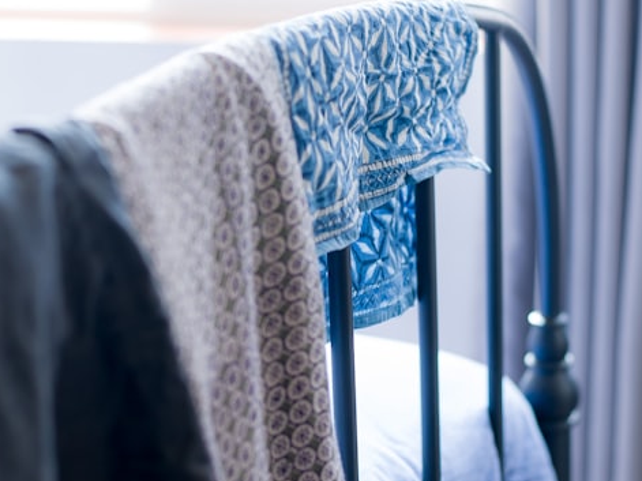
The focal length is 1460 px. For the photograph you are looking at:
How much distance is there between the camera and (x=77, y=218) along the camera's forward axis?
2.17ft

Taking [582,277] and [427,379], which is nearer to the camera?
[427,379]

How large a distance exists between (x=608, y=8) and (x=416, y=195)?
2.99 ft

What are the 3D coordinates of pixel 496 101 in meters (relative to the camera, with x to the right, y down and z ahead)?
(0.16, -0.13, 1.33)

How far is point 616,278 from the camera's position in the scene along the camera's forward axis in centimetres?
201

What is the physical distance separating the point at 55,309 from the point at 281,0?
176 centimetres

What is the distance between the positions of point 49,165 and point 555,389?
91 centimetres

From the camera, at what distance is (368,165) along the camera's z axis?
103 centimetres

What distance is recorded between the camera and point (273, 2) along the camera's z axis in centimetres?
236

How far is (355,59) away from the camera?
38.0 inches

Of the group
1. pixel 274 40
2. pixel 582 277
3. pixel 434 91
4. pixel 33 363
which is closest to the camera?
pixel 33 363

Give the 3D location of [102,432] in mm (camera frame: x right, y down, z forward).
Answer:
(-102, 90, 674)

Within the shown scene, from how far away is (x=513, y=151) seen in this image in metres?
2.05

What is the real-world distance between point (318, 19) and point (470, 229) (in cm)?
124

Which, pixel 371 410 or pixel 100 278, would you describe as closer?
pixel 100 278

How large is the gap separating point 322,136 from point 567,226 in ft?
3.83

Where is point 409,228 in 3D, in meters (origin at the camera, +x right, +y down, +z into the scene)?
(0.07, -0.01, 1.15)

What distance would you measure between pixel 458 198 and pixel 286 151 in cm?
130

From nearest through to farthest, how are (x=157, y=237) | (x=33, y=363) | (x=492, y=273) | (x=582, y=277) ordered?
1. (x=33, y=363)
2. (x=157, y=237)
3. (x=492, y=273)
4. (x=582, y=277)

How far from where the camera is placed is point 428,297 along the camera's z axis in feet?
3.69

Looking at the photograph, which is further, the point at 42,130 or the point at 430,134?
the point at 430,134

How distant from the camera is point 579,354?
6.80 feet

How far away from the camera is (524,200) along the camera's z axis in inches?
80.7
